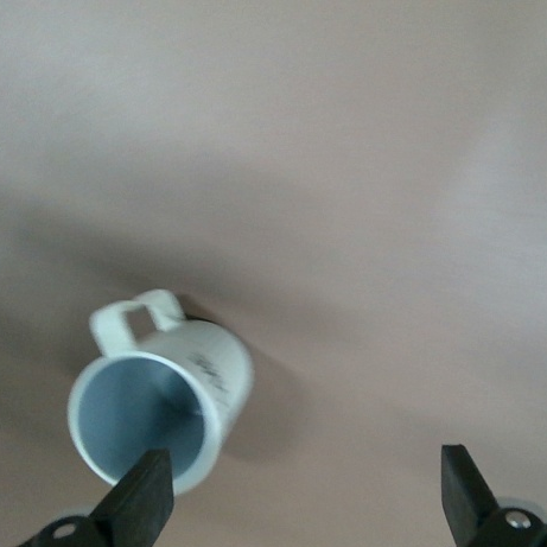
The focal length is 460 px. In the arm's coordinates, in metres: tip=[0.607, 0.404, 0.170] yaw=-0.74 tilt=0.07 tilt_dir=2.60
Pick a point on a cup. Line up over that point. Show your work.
Cup: at (164, 399)
Where the gripper would land: (338, 339)
Offset right in the picture ≈ -0.125 m
Offset up in the picture ≈ -0.041 m
Picture right, in the arm's axes = (cos(yaw), sin(yaw)) = (cos(-0.74), sin(-0.74)) = (0.738, -0.674)
Picture up, in the arm's axes = (-sin(yaw), cos(yaw)) = (0.674, 0.738)
Move = offset right * picture right + offset up * picture up = -0.125 * (0.738, -0.674) + (-0.041) * (0.674, 0.738) = (-0.120, 0.054) m
New position = tip + move = (0.607, 0.404) + (-0.120, 0.054) = (0.487, 0.458) m
Length of the move = sqrt((-0.120)^2 + 0.054^2) = 0.132 m
Lined up before moving (within 0.02 m)? 0.132 >= 0.02, so no
